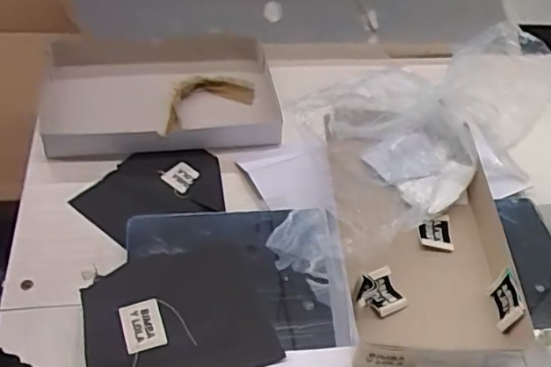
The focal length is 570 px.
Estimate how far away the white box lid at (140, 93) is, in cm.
71.8
